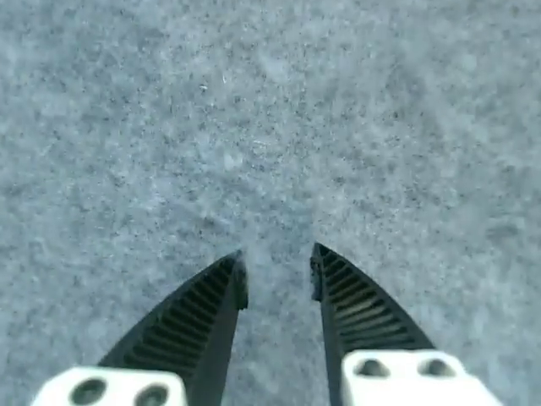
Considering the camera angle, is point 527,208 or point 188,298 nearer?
point 188,298

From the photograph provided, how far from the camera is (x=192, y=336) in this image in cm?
9.2

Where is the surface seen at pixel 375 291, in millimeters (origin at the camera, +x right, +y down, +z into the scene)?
(28, 24, 103)

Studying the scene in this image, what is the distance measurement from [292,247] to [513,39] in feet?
0.34

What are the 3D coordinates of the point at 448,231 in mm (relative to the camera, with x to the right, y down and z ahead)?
(60, 10, 129)

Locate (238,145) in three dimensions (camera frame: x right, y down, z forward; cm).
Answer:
(-1.1, -2.0, 13.3)

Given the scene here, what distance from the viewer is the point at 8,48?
0.454 feet

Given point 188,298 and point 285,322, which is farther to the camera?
point 285,322

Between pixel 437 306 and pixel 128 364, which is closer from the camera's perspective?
pixel 128 364

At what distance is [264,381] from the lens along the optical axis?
12.9cm

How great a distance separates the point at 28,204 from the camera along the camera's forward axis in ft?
0.44

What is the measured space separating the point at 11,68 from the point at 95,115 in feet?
0.12

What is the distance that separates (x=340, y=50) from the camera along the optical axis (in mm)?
133

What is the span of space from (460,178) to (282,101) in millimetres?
66

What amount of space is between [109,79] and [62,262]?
0.218 ft

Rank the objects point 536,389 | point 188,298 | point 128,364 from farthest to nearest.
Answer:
1. point 536,389
2. point 188,298
3. point 128,364

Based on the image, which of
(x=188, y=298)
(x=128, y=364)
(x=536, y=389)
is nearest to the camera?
(x=128, y=364)

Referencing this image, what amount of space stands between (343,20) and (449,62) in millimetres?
39

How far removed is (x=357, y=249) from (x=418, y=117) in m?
0.05

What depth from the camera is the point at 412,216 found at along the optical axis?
0.13 metres

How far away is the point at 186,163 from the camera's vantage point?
0.438 ft

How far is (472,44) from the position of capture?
0.13 meters

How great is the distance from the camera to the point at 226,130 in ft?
0.44
